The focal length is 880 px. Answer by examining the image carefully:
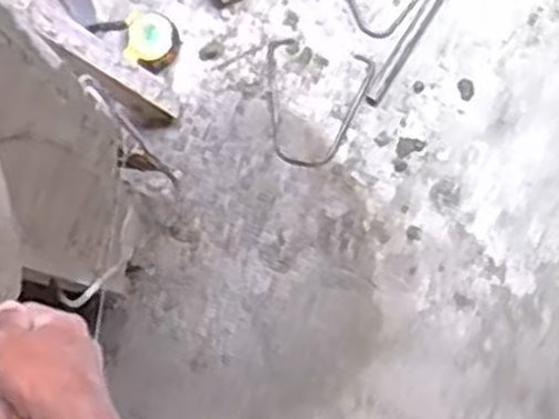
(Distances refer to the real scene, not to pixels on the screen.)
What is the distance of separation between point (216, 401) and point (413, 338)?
291 mm

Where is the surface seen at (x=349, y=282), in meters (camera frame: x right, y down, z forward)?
(0.100, 0.104, 1.249)

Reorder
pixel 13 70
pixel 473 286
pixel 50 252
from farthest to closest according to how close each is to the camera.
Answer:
pixel 473 286, pixel 50 252, pixel 13 70

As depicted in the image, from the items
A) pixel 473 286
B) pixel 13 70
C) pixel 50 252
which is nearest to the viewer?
pixel 13 70

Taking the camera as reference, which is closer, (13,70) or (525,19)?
(13,70)

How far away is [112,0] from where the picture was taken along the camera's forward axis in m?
1.326

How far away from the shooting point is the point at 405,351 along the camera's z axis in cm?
123.5

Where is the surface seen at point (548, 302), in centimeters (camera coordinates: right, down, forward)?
(37.9, 13.2, 122.0)

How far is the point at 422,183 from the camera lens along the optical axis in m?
1.267

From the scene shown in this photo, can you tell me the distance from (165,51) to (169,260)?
301 mm

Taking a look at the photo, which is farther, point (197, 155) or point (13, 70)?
point (197, 155)

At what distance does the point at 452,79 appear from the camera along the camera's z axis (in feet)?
4.224

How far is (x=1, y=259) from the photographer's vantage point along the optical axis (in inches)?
25.91

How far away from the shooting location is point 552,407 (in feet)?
3.890

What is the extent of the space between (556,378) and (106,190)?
654 mm

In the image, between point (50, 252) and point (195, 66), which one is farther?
point (195, 66)

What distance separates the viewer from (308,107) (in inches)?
50.98

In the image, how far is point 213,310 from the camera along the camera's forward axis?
125.7 centimetres

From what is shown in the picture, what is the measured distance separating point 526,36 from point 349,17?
26.3 centimetres

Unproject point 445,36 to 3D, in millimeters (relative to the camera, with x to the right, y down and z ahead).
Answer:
(245, -257, 1296)

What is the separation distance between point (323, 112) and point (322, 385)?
1.290 ft

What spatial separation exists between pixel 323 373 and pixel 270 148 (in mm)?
334

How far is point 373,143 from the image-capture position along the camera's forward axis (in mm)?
1282
